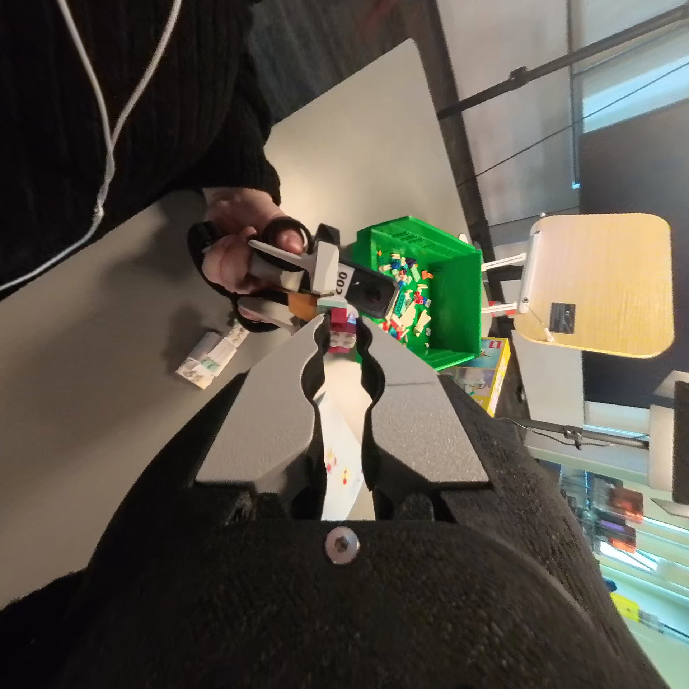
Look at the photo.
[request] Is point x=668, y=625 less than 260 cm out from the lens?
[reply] Nope.
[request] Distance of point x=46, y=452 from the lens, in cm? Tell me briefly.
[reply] The z-distance from the camera to point x=46, y=452 is 20.9 cm.
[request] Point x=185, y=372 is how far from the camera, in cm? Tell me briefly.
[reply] The range from the camera to point x=185, y=372 is 27.1 cm.
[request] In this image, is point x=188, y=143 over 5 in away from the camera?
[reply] Yep.
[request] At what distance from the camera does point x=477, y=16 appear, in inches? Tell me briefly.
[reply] Seen from the camera, point x=477, y=16 lies at a depth of 76.8 in.
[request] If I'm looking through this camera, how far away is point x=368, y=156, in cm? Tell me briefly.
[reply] The camera is separated from point x=368, y=156 by 46.8 cm.
